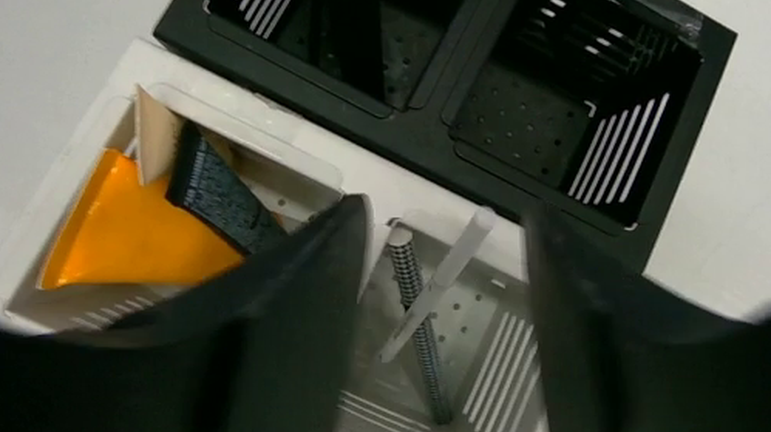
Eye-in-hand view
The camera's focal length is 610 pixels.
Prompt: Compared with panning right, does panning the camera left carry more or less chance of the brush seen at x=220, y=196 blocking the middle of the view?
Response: More

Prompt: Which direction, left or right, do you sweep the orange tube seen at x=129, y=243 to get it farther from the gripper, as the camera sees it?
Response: Left

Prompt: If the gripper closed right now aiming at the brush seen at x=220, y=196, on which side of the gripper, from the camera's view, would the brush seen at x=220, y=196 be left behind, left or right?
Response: Left

